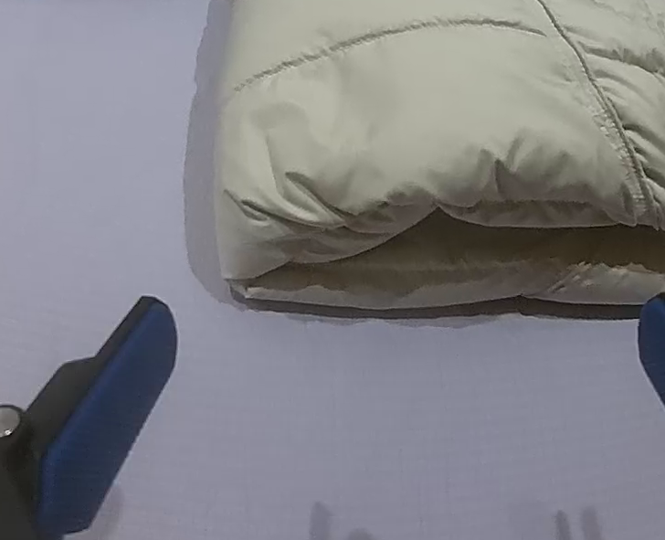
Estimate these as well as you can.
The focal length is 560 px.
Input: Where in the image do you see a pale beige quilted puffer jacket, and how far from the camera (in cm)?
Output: x=458, y=73, 21.3 centimetres
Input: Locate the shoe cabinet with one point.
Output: not in this picture
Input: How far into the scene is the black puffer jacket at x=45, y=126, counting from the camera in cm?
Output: black puffer jacket not found
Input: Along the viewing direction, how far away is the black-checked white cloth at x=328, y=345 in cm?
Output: not in the image
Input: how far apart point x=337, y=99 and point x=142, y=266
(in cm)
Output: 12.8 centimetres
